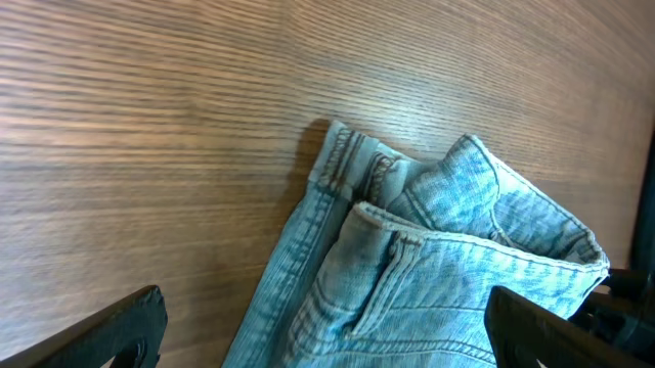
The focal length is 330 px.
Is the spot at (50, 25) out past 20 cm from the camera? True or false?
false
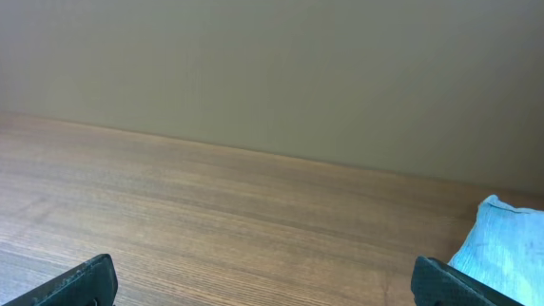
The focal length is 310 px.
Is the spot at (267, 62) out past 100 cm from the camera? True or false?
false
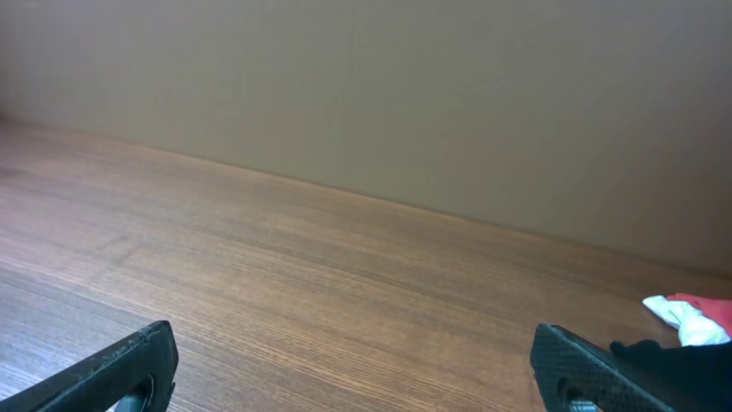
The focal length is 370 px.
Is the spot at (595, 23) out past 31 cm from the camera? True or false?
true
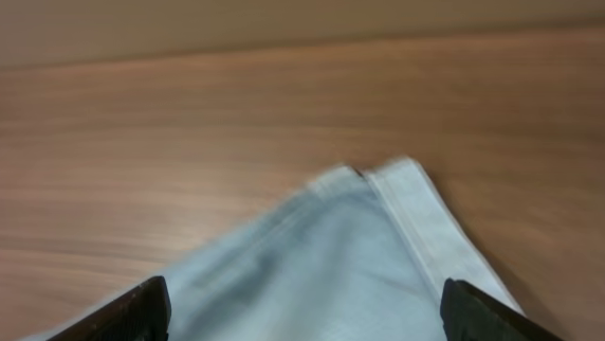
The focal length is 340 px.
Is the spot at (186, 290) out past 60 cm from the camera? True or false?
false
